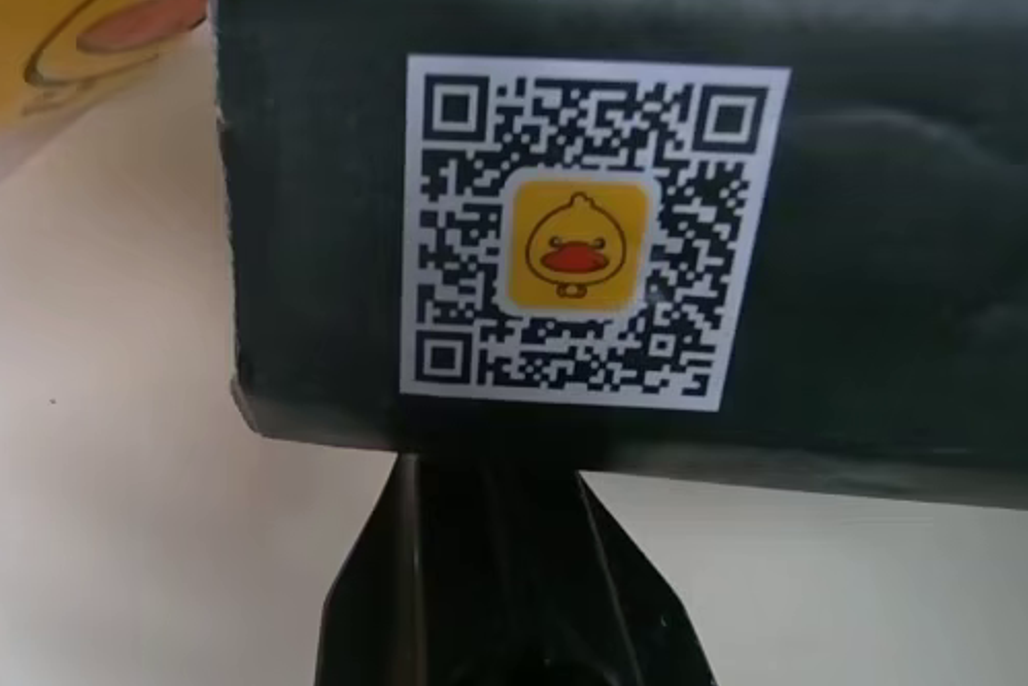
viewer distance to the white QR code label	5.5 cm
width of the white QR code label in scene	2.4 cm
